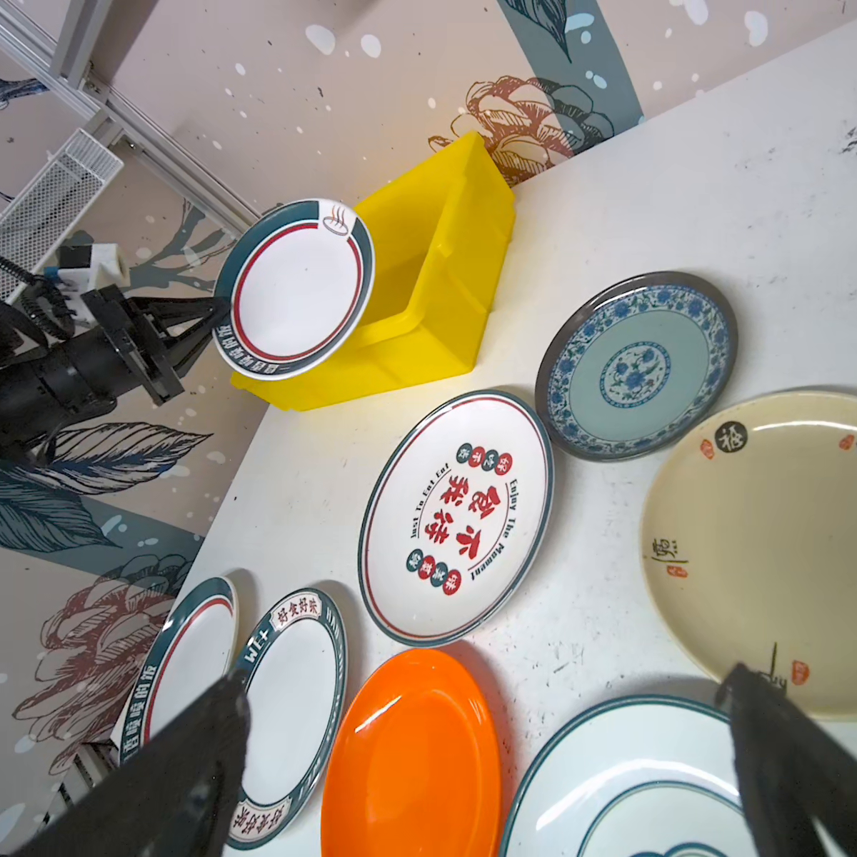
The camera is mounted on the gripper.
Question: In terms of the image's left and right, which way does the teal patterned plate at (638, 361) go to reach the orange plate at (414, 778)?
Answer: left

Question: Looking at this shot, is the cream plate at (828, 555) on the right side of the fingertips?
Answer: yes

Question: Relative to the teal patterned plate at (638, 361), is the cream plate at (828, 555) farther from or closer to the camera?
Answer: closer

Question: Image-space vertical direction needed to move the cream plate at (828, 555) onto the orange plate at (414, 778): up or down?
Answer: down

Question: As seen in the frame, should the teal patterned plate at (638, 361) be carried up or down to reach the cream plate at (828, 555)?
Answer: down

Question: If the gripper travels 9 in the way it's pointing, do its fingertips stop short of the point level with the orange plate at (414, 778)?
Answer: no

